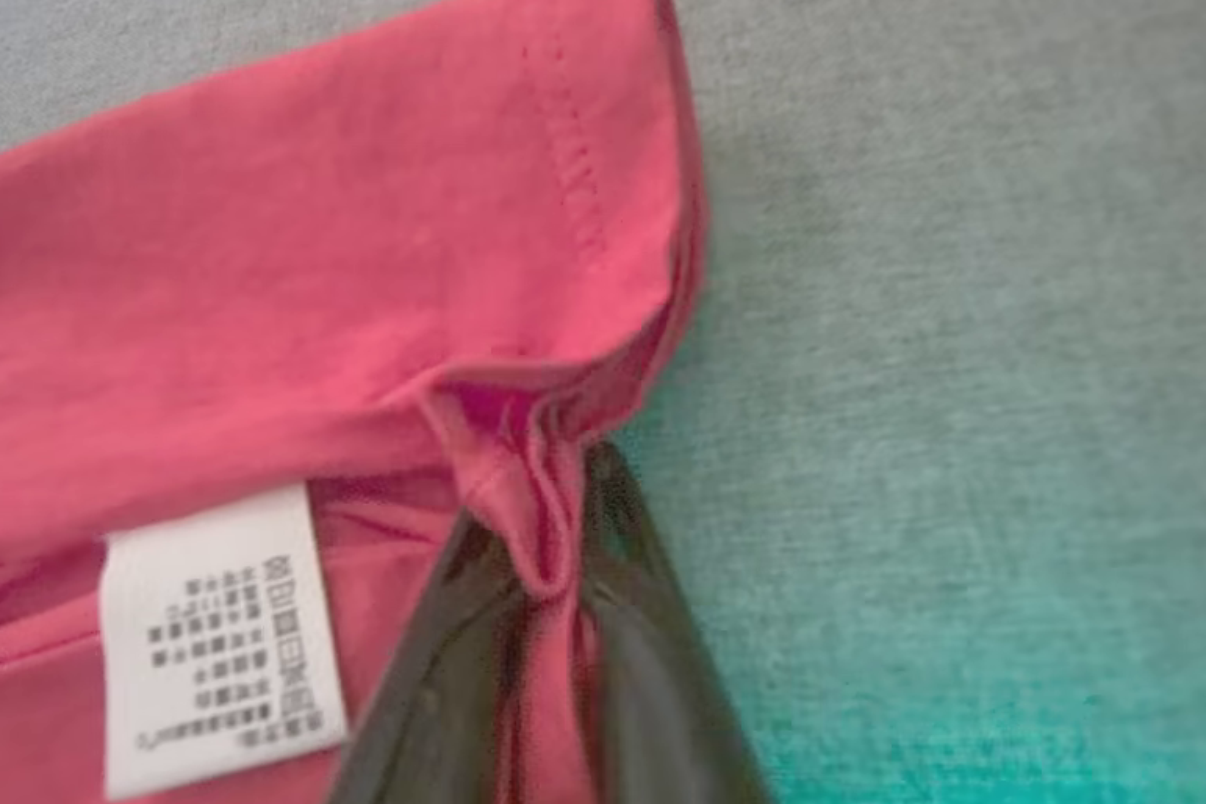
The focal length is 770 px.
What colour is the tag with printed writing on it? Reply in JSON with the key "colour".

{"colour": "white"}

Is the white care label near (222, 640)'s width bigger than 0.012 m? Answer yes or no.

yes

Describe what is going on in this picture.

A dark two-fingered gripper is pinching the edge of a folded pinkish-red piece of fabric with a printed tag, lying on a greyish surface that looks teal towards the lower right.

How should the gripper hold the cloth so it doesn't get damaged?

Grip it gently, without tugging hard

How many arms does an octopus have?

An octopus has eight arms.

